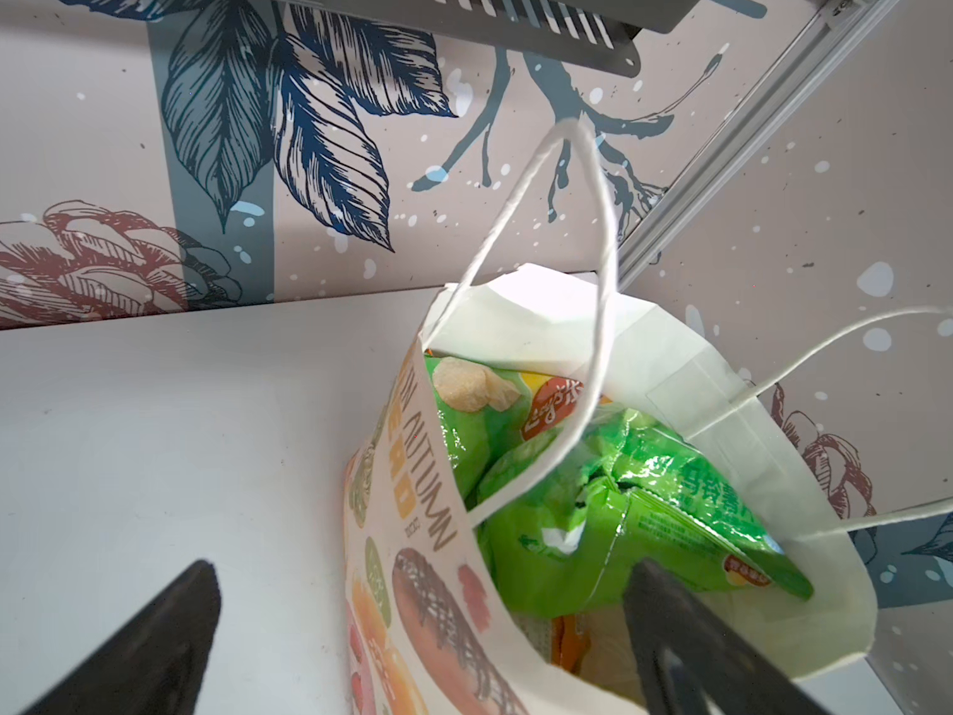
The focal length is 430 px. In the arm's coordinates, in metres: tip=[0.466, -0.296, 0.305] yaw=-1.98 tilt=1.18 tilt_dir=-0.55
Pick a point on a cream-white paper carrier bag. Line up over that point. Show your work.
Cream-white paper carrier bag: at (445, 662)
Spot straight below the gripper: (287, 678)
Gap right in the image ~ 0.043 m
Gap up in the image ~ -0.005 m (measured in the arm's xy plane; from this camera angle, the point appears above the landing spot)
Image right, in the arm's axes = (cos(yaw), sin(yaw)) = (cos(-1.98), sin(-1.98)) = (-0.398, -0.917)
Image up, in the arm's axes = (-sin(yaw), cos(yaw)) = (0.917, -0.398)
Move = gap right * image right + gap up * image up = 0.043 * (-0.398, -0.917) + (-0.005) * (0.917, -0.398) = (-0.022, -0.037) m
Goal = tip + move = (0.466, -0.296) + (-0.022, -0.037) = (0.444, -0.333) m
Length of the move = sqrt((-0.022)**2 + (-0.037)**2) = 0.043 m
Already lined up (within 0.02 m)? 0.043 >= 0.02, so no
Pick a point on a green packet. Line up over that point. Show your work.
Green packet: at (634, 498)
Spot straight below the gripper: (287, 678)
Gap right in the image ~ 0.141 m
Gap up in the image ~ 0.057 m
Image right, in the arm's axes = (cos(yaw), sin(yaw)) = (cos(-1.98), sin(-1.98)) = (-0.398, -0.917)
Image up, in the arm's axes = (-sin(yaw), cos(yaw)) = (0.917, -0.398)
Move = gap right * image right + gap up * image up = 0.141 * (-0.398, -0.917) + 0.057 * (0.917, -0.398) = (-0.004, -0.152) m
Goal = tip + move = (0.466, -0.296) + (-0.004, -0.152) = (0.462, -0.448) m
Length of the move = sqrt((-0.004)**2 + (-0.152)**2) = 0.152 m
Already lined up (within 0.02 m)? 0.152 >= 0.02, so no
